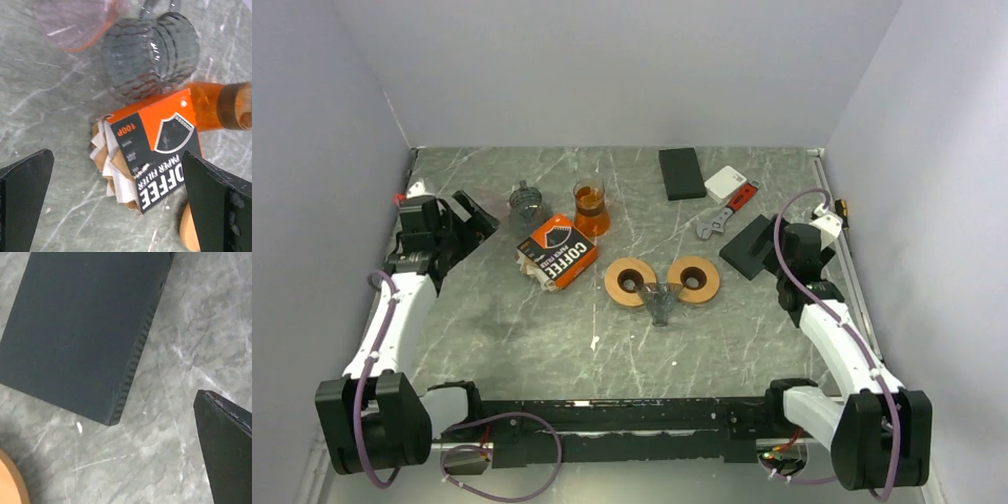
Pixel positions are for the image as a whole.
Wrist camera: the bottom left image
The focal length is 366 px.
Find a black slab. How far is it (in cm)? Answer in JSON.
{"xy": [90, 298], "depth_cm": 25.6}
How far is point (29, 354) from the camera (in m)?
0.27
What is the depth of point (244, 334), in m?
0.25
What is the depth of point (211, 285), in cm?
25.8
